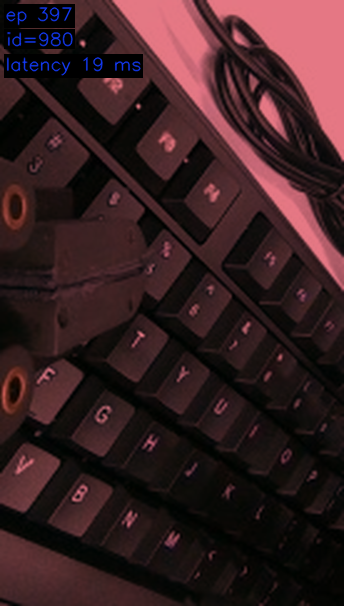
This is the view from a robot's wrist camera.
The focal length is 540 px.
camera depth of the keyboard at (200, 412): 6 inches
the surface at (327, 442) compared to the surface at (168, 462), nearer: The surface at (168, 462)
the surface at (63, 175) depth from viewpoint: 4 inches
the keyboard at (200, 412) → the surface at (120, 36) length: 4 inches
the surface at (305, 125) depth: 6 inches
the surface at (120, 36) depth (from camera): 4 inches
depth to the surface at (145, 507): 6 inches
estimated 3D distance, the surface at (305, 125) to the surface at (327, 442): 4 inches
